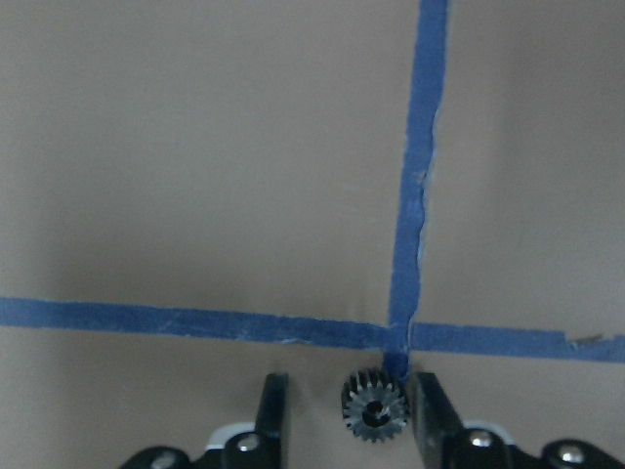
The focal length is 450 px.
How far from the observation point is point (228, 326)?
0.16m

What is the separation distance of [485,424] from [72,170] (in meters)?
0.17

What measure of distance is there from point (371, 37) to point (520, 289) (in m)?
0.10

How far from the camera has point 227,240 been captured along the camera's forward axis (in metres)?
0.15

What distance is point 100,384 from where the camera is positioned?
0.522 ft

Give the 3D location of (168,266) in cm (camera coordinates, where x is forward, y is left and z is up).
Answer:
(15.4, 5.0, -1.0)

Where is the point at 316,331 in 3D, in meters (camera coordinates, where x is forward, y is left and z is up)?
(0.175, -0.001, -0.037)

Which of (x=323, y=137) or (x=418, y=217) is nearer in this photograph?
(x=323, y=137)

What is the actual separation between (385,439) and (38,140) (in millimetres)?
139

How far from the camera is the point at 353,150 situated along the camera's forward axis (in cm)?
14.8

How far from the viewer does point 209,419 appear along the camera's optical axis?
163mm

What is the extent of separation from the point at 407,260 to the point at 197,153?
0.271 ft

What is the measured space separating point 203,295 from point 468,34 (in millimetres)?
122

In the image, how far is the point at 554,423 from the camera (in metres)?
0.16

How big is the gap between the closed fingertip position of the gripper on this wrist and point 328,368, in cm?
1.7

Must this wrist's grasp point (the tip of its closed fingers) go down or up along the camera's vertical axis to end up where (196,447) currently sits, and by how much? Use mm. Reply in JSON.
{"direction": "down", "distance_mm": 19}

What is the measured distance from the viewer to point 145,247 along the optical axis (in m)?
0.15

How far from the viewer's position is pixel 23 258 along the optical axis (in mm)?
152

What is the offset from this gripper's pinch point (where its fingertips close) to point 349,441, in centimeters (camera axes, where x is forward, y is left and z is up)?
(0.1, 0.0, -1.5)

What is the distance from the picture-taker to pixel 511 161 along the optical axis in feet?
0.49

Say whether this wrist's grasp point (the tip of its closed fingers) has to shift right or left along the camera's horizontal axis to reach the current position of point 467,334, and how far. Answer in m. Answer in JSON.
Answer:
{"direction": "right", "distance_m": 0.041}

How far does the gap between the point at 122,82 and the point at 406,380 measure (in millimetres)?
141

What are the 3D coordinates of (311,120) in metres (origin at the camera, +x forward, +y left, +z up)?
(0.146, 0.001, 0.037)
